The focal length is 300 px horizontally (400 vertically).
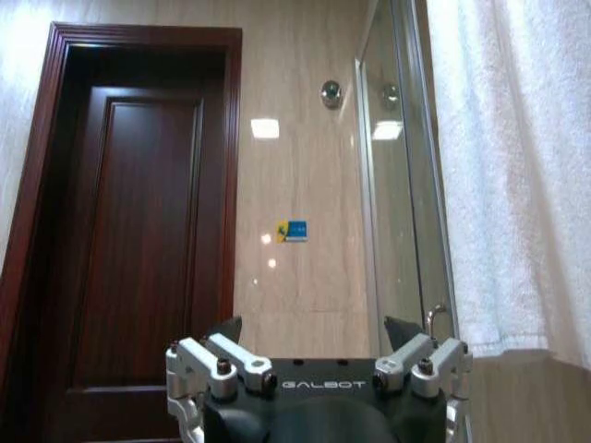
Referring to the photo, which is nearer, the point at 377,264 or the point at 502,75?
the point at 502,75

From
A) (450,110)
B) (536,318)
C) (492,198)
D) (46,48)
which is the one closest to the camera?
(536,318)

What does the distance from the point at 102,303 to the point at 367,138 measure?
115.4cm

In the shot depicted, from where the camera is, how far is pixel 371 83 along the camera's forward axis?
1.204m

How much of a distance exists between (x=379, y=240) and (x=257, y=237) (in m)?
0.467

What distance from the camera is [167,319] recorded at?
1.165 meters

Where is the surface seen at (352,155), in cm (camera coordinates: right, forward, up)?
(22.3, 125.7, 21.6)

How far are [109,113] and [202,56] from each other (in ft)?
1.508

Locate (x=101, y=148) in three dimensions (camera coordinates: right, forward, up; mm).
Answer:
(-859, 1304, 249)

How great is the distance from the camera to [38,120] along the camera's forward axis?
117.6cm

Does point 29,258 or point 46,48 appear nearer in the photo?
point 29,258

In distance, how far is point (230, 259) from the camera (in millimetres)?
1122

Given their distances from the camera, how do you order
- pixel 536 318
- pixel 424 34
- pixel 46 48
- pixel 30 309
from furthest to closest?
pixel 46 48 → pixel 30 309 → pixel 424 34 → pixel 536 318

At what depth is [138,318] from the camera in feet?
3.804

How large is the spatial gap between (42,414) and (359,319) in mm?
1164

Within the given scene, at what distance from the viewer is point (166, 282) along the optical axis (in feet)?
3.922

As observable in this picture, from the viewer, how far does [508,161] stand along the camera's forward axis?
0.488 meters

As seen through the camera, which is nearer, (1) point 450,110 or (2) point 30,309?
(1) point 450,110

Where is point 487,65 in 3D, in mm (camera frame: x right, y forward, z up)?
(340, 543, 216)

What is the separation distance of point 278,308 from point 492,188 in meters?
0.780

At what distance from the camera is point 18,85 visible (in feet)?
4.045

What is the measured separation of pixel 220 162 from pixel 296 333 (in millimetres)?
643

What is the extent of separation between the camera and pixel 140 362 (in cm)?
112.7
